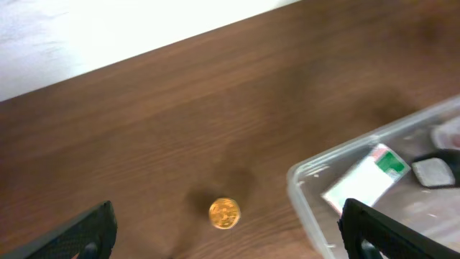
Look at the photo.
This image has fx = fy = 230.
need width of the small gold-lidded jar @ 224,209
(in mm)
42

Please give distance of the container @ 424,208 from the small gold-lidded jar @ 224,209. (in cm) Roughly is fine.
30

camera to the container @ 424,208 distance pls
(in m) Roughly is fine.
0.35

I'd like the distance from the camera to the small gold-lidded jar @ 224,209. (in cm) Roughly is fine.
32

